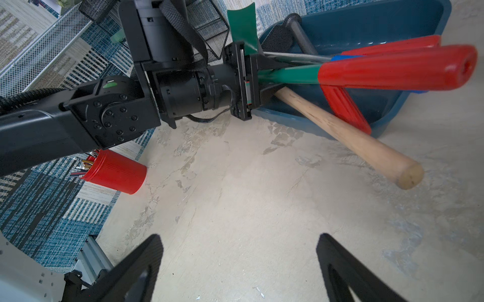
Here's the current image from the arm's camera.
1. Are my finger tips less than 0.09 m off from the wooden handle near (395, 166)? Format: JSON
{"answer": false}
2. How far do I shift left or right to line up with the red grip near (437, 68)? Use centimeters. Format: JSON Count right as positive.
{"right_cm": 12.9}
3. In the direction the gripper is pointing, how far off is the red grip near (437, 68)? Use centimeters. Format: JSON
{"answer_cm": 6.0}
